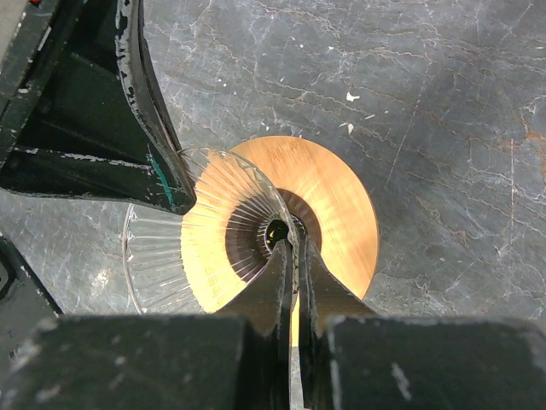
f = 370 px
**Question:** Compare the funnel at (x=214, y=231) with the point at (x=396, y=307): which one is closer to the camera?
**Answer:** It's the funnel at (x=214, y=231).

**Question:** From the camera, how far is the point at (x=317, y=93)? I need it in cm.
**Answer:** That's 30 centimetres.

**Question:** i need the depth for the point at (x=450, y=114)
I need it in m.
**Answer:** The depth is 0.26 metres.

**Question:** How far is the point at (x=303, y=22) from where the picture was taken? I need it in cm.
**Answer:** 31 centimetres, roughly.

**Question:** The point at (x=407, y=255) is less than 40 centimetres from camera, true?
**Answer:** Yes.

